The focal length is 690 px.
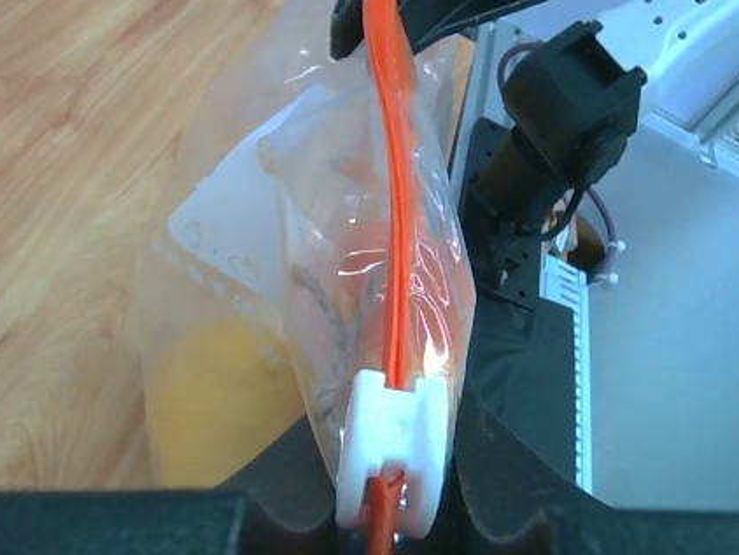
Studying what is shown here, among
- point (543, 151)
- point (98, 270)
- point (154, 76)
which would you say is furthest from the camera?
point (154, 76)

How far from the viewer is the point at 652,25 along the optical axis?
423 millimetres

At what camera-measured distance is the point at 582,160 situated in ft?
1.442

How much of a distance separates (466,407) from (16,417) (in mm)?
272

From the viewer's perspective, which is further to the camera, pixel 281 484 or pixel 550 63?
pixel 550 63

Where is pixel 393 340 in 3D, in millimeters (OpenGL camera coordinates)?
(3, -8, -90)

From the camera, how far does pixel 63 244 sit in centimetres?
37.8

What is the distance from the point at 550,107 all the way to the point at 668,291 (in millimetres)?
234

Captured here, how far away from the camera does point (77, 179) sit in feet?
1.331

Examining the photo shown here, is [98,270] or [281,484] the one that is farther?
[98,270]

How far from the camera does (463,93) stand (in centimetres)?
63.3

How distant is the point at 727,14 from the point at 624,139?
9.6 centimetres

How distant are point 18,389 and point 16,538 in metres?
0.328

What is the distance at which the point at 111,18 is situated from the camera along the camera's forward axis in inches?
19.66

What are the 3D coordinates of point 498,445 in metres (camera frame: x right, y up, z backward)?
(0.018, -0.024, -0.095)

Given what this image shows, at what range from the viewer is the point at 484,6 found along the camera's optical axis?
0.627 ft

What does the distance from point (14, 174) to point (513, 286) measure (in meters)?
0.325

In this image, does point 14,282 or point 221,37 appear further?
point 221,37

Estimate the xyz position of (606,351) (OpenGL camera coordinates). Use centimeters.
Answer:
(17.6, -5.4, -49.7)

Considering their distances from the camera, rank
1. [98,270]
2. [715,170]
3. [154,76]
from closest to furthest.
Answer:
[98,270]
[154,76]
[715,170]

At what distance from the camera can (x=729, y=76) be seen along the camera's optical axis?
75.1 cm

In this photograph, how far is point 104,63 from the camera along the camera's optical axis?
47.0 cm

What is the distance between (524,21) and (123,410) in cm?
60.9
